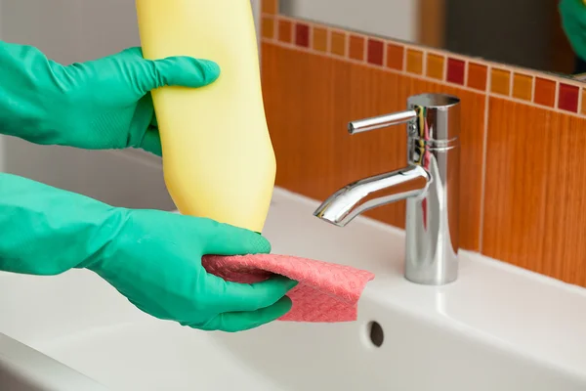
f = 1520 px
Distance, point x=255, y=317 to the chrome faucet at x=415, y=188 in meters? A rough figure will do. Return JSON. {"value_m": 0.2}
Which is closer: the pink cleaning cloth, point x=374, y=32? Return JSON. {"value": "pink cleaning cloth"}
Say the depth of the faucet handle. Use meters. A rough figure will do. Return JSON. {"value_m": 1.3}
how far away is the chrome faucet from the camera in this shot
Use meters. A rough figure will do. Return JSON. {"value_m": 1.3}
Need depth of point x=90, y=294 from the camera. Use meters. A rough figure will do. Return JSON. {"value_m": 1.4}
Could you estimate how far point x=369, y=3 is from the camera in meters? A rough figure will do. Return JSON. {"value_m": 1.4}
